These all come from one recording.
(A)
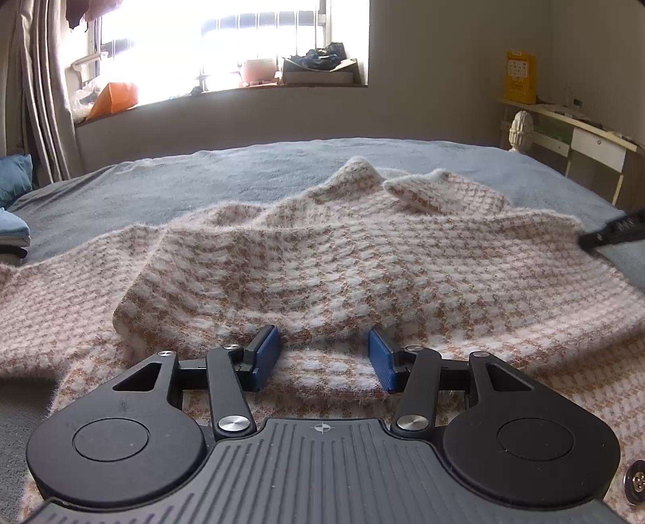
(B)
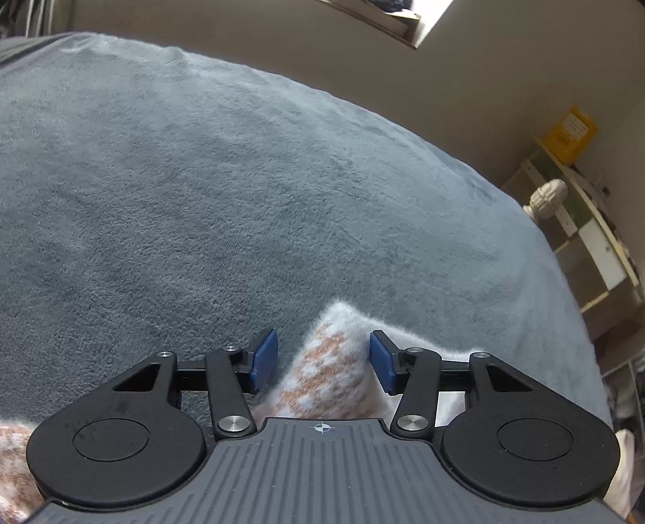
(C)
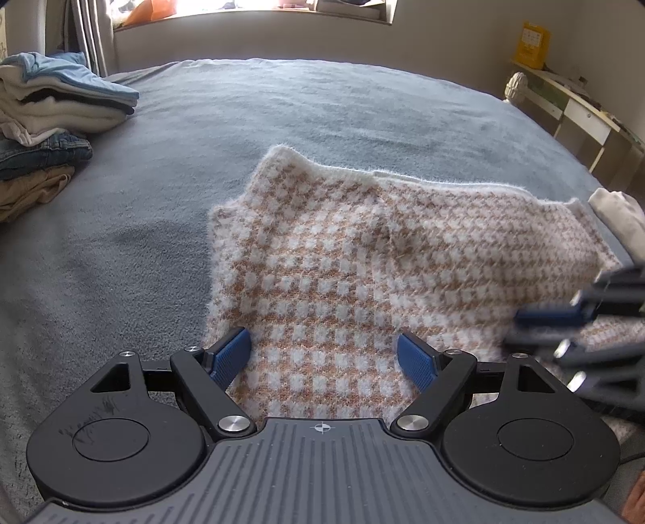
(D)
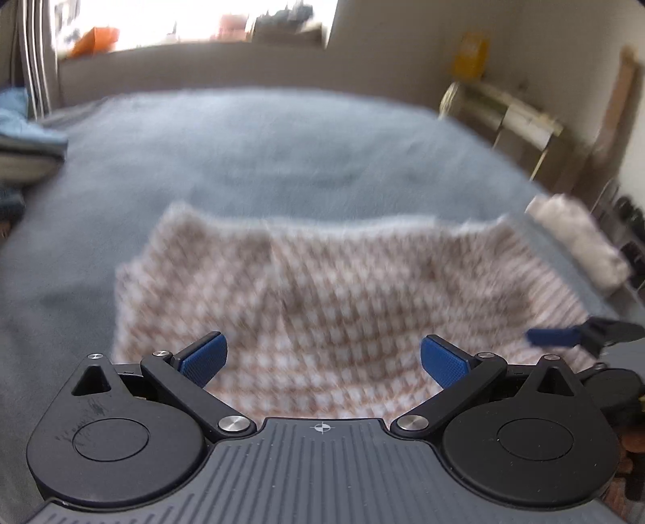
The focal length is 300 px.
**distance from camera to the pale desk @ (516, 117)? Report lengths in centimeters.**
107.2

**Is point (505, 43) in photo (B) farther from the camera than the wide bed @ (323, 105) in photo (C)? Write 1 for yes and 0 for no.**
1

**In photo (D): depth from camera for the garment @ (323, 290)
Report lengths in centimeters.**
19.8

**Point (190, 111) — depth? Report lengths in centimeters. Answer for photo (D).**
56.0

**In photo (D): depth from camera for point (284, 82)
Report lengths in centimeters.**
130.2

